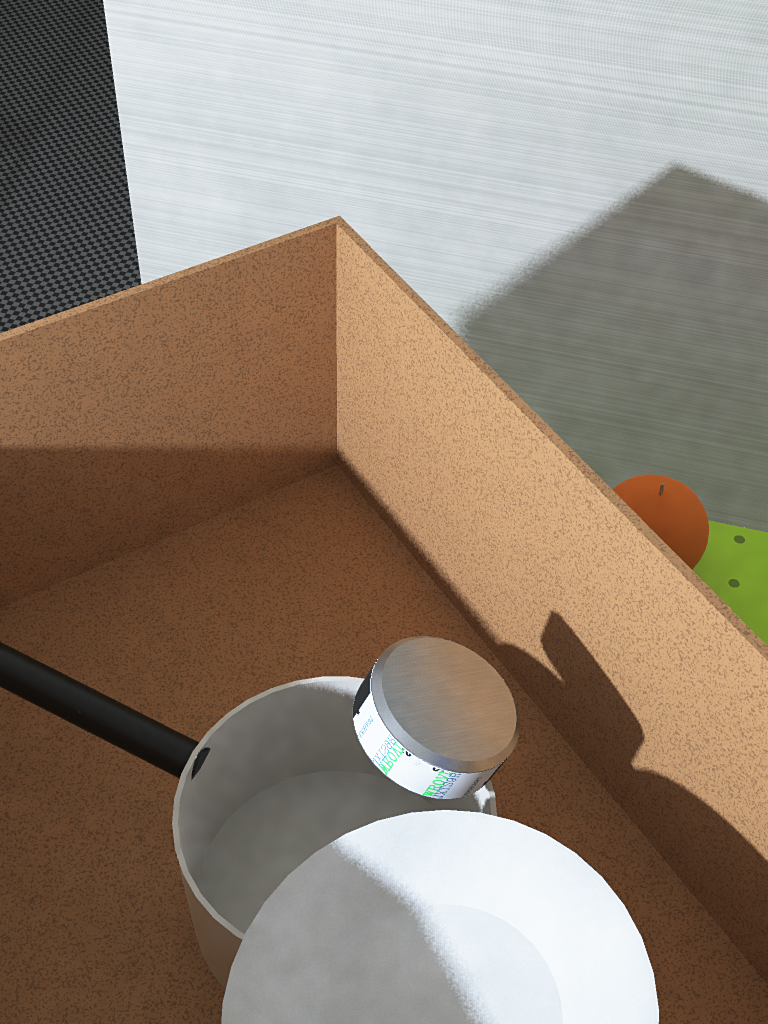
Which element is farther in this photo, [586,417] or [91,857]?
[586,417]

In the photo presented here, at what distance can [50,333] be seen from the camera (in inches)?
31.38

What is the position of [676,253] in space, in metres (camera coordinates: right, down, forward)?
(0.258, -0.228, 1.215)

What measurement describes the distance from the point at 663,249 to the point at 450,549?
0.452 m

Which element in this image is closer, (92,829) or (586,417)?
(92,829)

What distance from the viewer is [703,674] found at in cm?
69.4

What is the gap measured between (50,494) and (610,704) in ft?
1.234

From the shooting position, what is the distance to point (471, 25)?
1111mm

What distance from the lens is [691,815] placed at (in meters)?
0.762

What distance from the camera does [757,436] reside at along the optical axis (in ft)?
4.400

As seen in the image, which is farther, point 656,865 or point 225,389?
point 225,389

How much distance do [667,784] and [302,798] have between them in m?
0.217

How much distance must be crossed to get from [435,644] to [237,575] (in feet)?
0.817

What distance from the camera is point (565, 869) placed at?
0.661 metres

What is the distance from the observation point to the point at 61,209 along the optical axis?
2827 millimetres

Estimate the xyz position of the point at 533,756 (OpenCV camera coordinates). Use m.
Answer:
(0.093, 0.152, 0.857)

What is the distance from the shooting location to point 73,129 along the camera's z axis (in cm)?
302.6
